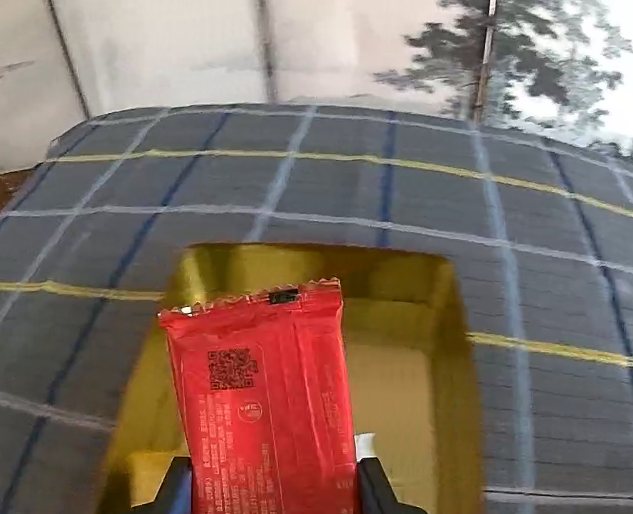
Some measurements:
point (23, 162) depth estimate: 46.5 in.
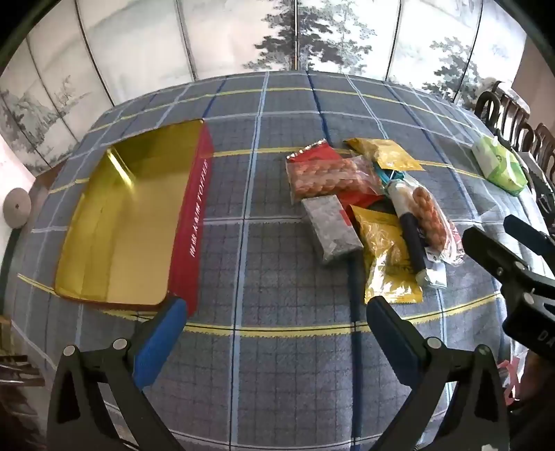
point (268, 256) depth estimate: 7.9 in.
